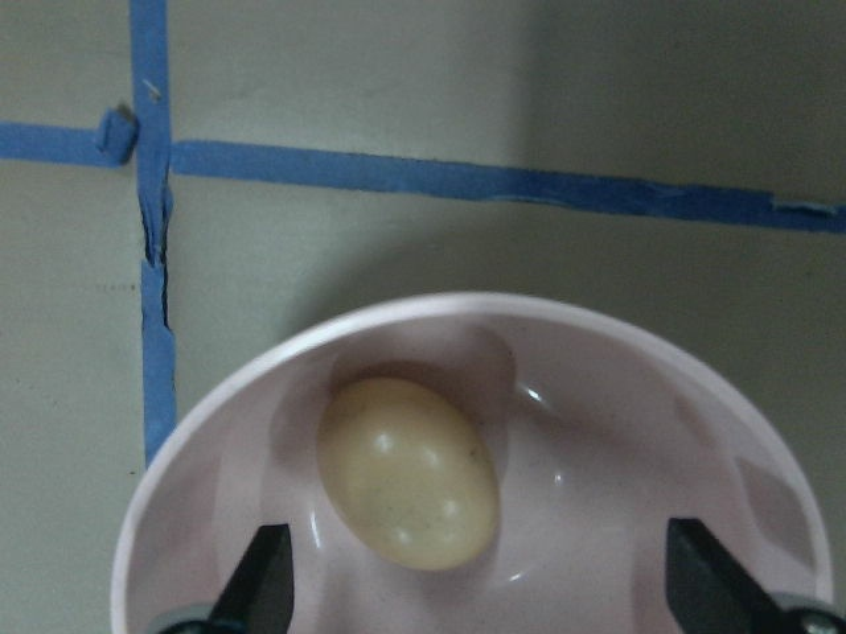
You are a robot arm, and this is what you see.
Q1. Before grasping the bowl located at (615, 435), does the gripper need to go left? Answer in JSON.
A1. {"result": false}

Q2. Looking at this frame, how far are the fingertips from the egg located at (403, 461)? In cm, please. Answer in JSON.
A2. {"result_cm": 2.7}

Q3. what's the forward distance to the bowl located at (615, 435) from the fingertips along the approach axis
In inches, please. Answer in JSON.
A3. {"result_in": 0.6}

